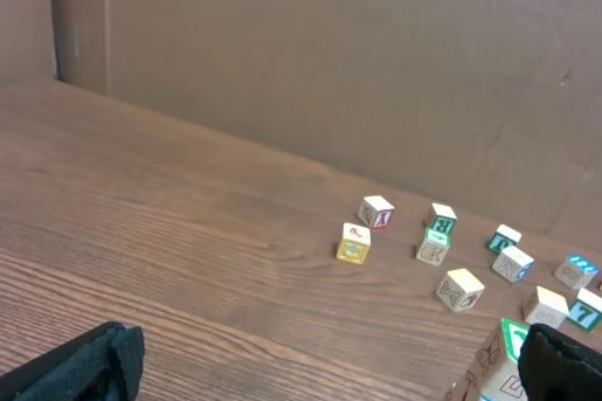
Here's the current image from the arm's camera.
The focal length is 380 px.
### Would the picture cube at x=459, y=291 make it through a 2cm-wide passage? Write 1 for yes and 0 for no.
0

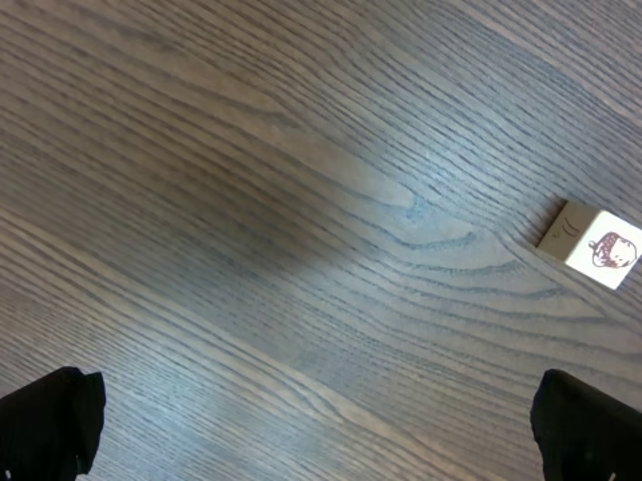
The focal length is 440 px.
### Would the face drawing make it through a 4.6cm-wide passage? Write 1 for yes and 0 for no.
1

